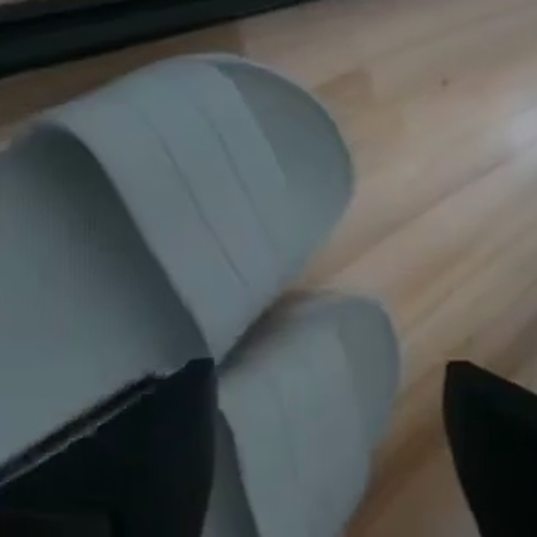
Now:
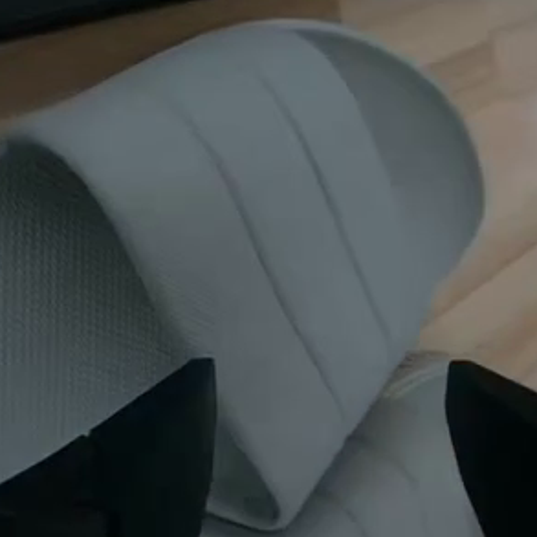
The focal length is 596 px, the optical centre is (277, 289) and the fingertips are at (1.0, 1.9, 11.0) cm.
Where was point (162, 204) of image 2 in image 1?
[137, 169]
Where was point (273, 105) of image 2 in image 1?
[196, 108]
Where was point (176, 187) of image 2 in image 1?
[144, 160]
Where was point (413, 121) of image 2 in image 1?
[297, 122]
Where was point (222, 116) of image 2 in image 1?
[166, 117]
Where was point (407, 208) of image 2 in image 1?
[297, 185]
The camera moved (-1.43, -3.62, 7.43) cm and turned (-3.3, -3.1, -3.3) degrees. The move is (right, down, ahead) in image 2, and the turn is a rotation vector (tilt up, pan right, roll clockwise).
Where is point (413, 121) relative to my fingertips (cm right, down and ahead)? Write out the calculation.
Match in image 1: (297, 122)
Lens distortion: small
Without the rotation = (297, 122) rotated by (3.3, 3.1, 3.3) degrees = (341, 86)
Shift in x = 341 - 413 = -72 px
Pixels from centre = 341 - 277 = 64 px
Depth = (focal length * move right - pixels from centre * move ahead) / shift = (596 * (-1.43) - 64 * 7.43) / (-72) = (-852.28 - 475.52) / (-72) = -1327.8 / (-72) = 18.4 cm
Right of the camera = (x - centre x) * depth / focal length = (413 - 277) * 18.4 / 596 = 4.2 cm
Down from the camera = (y - centre y) * depth / focal length = (121 - 289) * 18.4 / 596 = -5.2 cm
Offset = (right, down, depth) - fingertips = (4.2, -5.2, 18.4) - (1.0, 1.9, 11.0) = (3.2, -7.1, 7.4) cm
Between the fingers? no
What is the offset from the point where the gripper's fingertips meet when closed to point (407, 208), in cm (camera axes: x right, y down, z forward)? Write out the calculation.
Match in image 1: (297, 185)
Lens distortion: small
Without the rotation = (297, 185) rotated by (3.3, 3.1, 3.3) degrees = (337, 151)
Shift in x = 337 - 407 = -70 px
Pixels from centre = 337 - 277 = 60 px
Depth = (focal length * move right - pixels from centre * move ahead) / shift = (596 * (-1.43) - 60 * 7.43) / (-70) = (-852.28 - 445.8) / (-70) = -1298.08 / (-70) = 18.5 cm
Right of the camera = (x - centre x) * depth / focal length = (407 - 277) * 18.5 / 596 = 4.0 cm
Down from the camera = (y - centre y) * depth / focal length = (208 - 289) * 18.5 / 596 = -2.5 cm
Offset = (right, down, depth) - fingertips = (4.0, -2.5, 18.5) - (1.0, 1.9, 11.0) = (3.0, -4.4, 7.5) cm
Between the fingers? no
